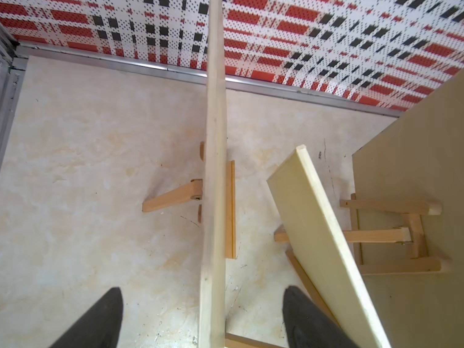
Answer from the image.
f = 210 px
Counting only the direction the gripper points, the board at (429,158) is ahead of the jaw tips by 8.4 inches.
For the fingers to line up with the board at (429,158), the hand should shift 12.7 inches right.
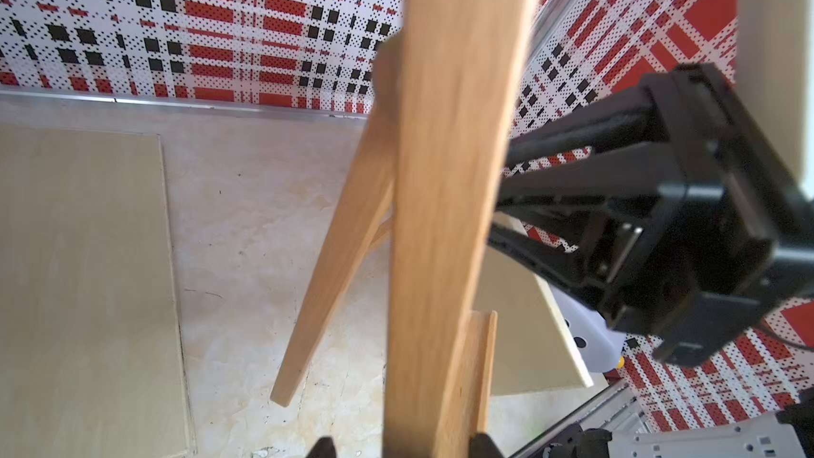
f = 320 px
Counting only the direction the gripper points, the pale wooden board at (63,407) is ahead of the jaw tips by 7.3 inches.
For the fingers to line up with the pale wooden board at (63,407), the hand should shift 14.3 inches left.
